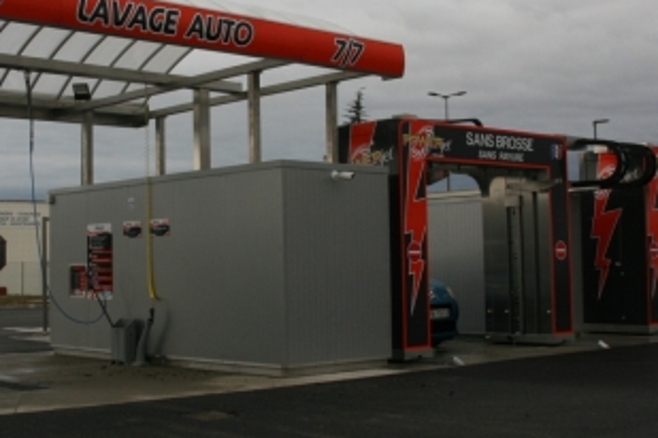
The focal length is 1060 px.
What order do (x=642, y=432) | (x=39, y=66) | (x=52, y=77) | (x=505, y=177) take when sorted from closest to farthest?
(x=642, y=432) < (x=39, y=66) < (x=52, y=77) < (x=505, y=177)

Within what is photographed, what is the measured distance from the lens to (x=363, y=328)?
44.1 feet

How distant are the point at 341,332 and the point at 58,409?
13.7 ft

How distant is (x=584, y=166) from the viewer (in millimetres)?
18984

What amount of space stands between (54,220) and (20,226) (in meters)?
37.0

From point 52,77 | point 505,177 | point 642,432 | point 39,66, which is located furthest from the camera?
point 505,177

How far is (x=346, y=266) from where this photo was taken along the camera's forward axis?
13.3 meters

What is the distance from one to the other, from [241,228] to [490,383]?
11.4 feet

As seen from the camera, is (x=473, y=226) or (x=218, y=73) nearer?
(x=218, y=73)

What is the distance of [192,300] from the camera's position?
45.0ft

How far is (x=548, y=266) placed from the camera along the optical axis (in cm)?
1698

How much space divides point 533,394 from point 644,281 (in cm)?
834

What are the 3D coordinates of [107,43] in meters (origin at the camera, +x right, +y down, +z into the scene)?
(-2.70, -2.14, 12.66)

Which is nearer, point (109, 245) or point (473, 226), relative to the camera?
point (109, 245)

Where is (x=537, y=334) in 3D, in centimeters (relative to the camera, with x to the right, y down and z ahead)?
(326, 182, 1706)

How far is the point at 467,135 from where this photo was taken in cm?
1545

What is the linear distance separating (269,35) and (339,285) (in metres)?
3.33

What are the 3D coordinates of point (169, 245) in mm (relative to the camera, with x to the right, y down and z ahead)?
(-2141, 358, 14069)

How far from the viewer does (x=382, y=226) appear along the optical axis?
543 inches

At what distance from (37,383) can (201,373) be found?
206 centimetres

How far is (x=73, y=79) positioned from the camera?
49.3ft

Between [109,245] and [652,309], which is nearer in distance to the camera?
[109,245]

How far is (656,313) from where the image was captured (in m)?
19.1
